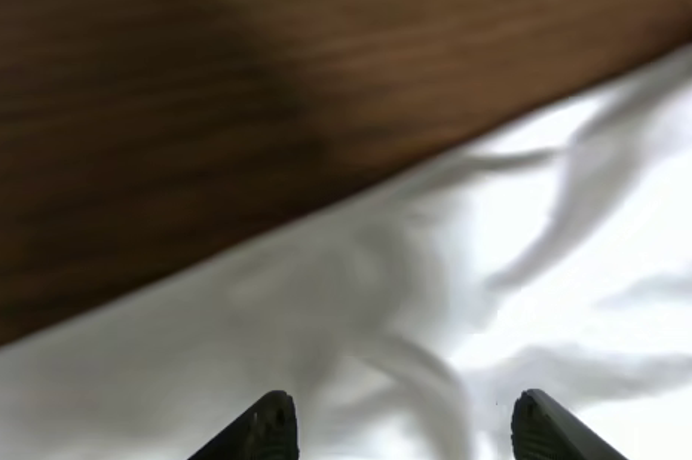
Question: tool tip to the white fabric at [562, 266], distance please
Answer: 8.7 centimetres

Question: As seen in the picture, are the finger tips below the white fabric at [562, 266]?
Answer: yes

